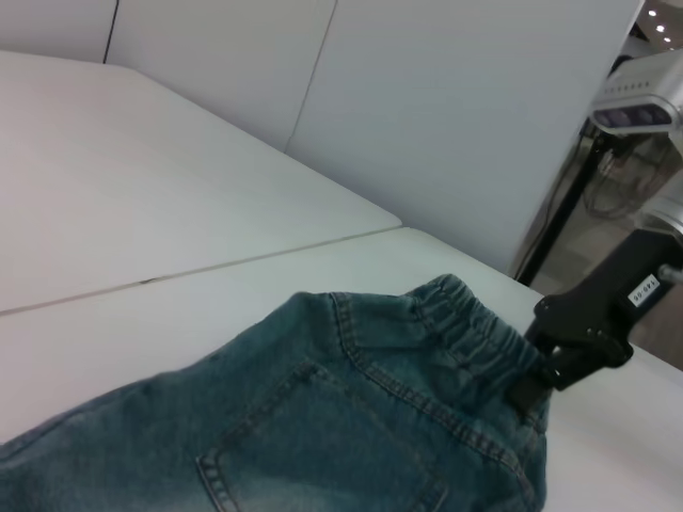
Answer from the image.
**Question:** how far away is the spot at pixel column 456, row 125 from the camera in this shot
In cm, please.
**Answer:** 86.7 cm.

**Question:** As seen in the photo, which lies farther from the camera: the spot at pixel column 491, row 393 or the spot at pixel column 337, row 86?
**Answer:** The spot at pixel column 337, row 86.

**Question:** Estimate depth: the spot at pixel column 668, row 418. In cm, please.
**Answer:** 60.4 cm.

